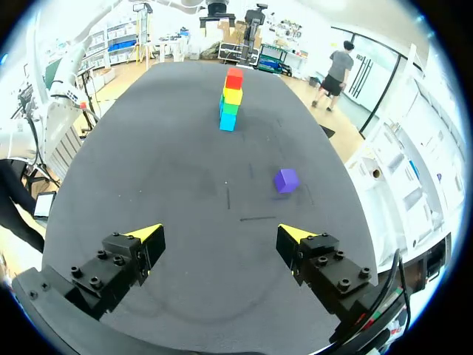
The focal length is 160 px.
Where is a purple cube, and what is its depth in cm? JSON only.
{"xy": [286, 180], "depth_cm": 24.1}
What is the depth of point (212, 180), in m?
0.248
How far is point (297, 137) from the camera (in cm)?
36.6
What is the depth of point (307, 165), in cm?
30.9
